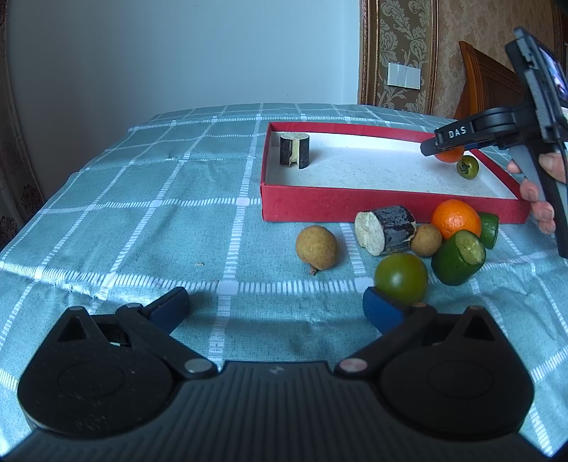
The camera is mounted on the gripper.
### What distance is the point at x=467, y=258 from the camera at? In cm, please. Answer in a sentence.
The point at x=467, y=258 lies at roughly 13.9 cm from the camera.

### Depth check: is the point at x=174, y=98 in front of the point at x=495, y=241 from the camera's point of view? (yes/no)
No.

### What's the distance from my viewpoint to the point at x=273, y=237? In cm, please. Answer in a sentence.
Along the camera's viewing axis, the point at x=273, y=237 is 20.1 cm out.

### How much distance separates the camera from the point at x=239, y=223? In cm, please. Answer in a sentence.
Along the camera's viewing axis, the point at x=239, y=223 is 21.7 cm out.

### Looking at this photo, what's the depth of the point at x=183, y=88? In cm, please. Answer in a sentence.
The point at x=183, y=88 appears at a camera distance of 71.5 cm.

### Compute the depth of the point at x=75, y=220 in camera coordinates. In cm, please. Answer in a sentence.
From where the picture was taken, the point at x=75, y=220 is about 22.4 cm away.

